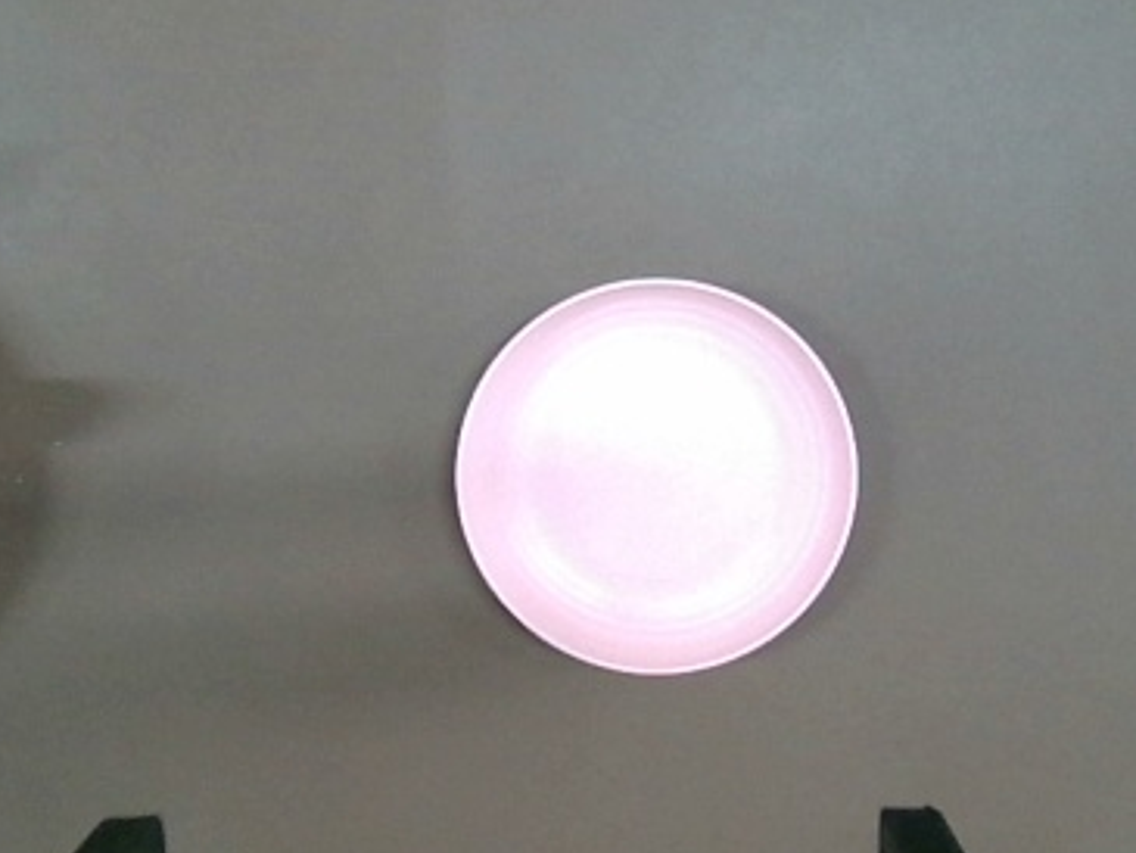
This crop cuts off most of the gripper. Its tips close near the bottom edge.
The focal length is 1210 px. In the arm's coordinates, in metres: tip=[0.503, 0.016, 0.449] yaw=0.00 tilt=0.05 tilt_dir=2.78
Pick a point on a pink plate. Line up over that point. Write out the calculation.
Pink plate: at (658, 474)
Spot straight below the gripper: (620, 430)
Offset right in the picture ≈ 0.019 m
Offset up in the picture ≈ -0.022 m
Picture right, in the arm's axes = (cos(yaw), sin(yaw)) = (cos(0.00), sin(0.00)) = (1.000, 0.000)
Picture up, in the arm's axes = (-sin(yaw), cos(yaw)) = (0.000, 1.000)
Move = offset right · picture right + offset up · picture up = 0.019 · (1.000, 0.000) + (-0.022) · (0.000, 1.000) = (0.019, -0.022) m
New position = tip + move = (0.503, 0.016) + (0.019, -0.022) = (0.522, -0.006) m
Length of the move = √(0.019² + (-0.022)²) = 0.029 m
Lined up already (within 0.02 m)? 0.029 ≥ 0.02, so no
